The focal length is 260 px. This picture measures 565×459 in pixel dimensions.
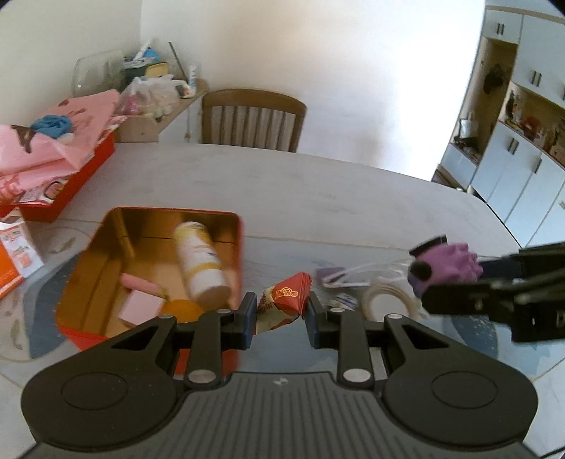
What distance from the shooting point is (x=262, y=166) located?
1.803ft

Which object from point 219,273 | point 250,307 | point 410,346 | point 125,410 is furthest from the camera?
point 219,273

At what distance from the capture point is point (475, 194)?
2181 millimetres

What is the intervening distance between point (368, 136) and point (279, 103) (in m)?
0.484

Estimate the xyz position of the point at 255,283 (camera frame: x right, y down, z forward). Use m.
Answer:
(-0.030, 0.060, 0.325)

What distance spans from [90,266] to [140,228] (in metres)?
0.092

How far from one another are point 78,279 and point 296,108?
103.3 centimetres

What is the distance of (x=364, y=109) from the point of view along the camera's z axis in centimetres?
111.9

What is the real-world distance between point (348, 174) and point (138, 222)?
449 millimetres

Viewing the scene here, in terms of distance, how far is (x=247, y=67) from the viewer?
0.984 m

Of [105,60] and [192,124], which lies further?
[192,124]

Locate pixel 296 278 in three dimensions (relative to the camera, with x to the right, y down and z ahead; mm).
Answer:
(10, 25, 149)

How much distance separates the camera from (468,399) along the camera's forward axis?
0.040 metres

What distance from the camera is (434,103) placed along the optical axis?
42.03 inches

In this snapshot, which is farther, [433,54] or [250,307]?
[433,54]

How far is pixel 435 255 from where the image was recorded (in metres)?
0.138

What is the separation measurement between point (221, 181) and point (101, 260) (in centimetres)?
27.4

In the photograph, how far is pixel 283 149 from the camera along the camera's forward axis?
1168 millimetres

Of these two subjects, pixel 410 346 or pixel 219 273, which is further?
pixel 219 273

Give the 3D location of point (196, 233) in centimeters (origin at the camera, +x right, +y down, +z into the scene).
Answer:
(-9.7, -0.2, 29.8)

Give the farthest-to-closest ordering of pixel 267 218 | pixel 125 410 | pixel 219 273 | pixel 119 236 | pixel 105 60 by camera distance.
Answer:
pixel 105 60 → pixel 267 218 → pixel 119 236 → pixel 219 273 → pixel 125 410

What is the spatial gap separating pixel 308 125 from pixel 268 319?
118.9 cm

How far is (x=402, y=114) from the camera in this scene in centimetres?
112.6
